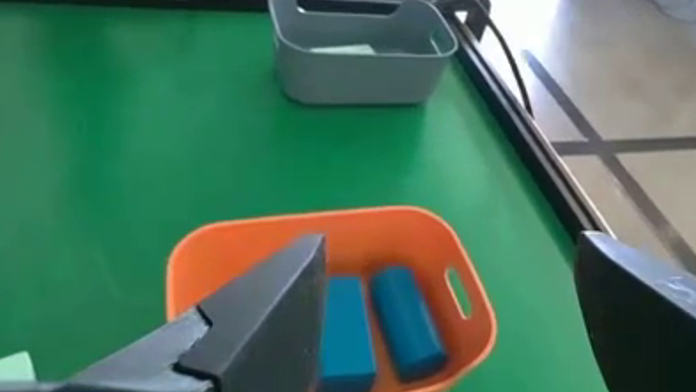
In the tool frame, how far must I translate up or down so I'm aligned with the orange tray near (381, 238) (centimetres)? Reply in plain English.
Move 10.3 centimeters down.
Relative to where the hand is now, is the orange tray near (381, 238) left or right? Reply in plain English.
Hmm, left.
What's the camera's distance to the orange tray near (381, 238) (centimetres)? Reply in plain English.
33.9 centimeters or so.
